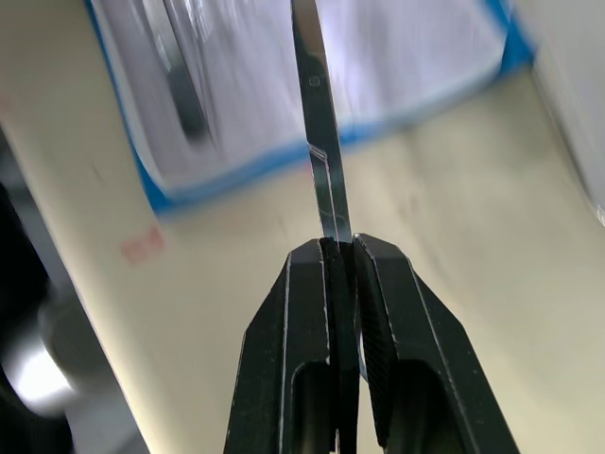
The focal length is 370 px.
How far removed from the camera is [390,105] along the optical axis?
17.7 cm

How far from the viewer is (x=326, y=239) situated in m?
0.092

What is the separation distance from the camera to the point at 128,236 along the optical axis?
17.9cm

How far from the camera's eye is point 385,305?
0.066 metres

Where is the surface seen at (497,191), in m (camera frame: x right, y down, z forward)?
(0.094, -0.016, 0.180)

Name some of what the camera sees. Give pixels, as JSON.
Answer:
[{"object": "thin steel instrument", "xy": [318, 122]}]

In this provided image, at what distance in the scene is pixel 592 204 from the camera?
182mm

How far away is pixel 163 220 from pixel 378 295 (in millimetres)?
137

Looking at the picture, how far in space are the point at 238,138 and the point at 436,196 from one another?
0.099 meters

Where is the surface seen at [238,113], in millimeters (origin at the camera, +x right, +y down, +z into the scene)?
(-31, -53, 177)

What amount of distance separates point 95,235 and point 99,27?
0.103 m

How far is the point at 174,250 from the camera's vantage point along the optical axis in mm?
178

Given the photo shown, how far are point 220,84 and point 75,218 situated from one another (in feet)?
0.313

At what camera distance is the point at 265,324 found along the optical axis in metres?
0.066

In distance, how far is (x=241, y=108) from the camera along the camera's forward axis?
0.582ft
